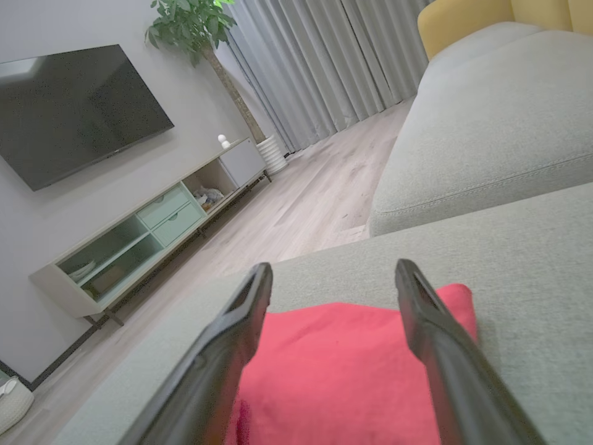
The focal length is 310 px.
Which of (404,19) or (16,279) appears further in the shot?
(404,19)

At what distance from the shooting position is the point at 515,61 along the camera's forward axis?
775 mm

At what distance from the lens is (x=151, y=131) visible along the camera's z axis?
8.537ft

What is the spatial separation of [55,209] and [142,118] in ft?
3.117

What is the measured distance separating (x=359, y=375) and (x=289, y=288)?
0.731ft

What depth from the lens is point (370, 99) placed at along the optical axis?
3.417 metres

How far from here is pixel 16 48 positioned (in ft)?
7.037

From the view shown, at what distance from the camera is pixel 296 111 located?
12.567 ft

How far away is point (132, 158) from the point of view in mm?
2504

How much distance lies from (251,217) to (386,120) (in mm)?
1539

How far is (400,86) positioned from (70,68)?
283.5 centimetres

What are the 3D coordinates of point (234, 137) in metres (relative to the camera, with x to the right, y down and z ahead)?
(-0.646, -0.892, 3.402)

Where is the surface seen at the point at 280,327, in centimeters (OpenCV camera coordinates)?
(-1.3, 8.3, 24.0)

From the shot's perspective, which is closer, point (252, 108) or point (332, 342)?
point (332, 342)

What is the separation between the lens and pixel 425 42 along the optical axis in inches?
90.20

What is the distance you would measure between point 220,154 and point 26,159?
126.5cm

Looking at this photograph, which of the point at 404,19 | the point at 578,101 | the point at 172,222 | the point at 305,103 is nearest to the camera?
the point at 578,101

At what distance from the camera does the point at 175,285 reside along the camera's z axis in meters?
1.971

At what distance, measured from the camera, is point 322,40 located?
3.340m

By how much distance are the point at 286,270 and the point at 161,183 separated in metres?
2.469

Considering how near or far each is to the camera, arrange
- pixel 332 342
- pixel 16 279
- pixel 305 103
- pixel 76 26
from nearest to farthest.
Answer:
pixel 332 342, pixel 16 279, pixel 76 26, pixel 305 103

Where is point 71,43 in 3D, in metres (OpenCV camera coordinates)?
(-1.626, -1.294, 2.420)

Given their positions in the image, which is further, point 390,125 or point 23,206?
point 390,125
